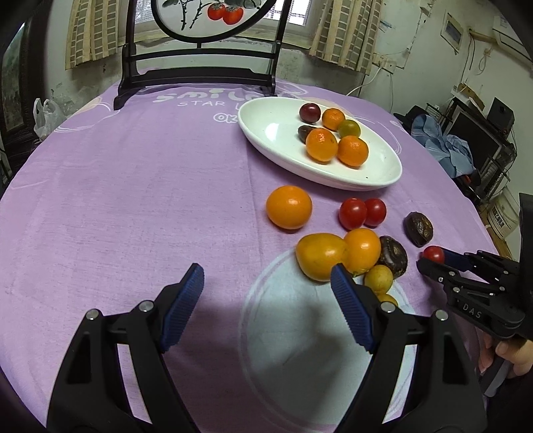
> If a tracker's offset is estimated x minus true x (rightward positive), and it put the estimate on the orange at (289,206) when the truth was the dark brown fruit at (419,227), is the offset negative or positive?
negative
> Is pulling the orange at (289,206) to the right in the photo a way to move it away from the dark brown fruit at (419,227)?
no
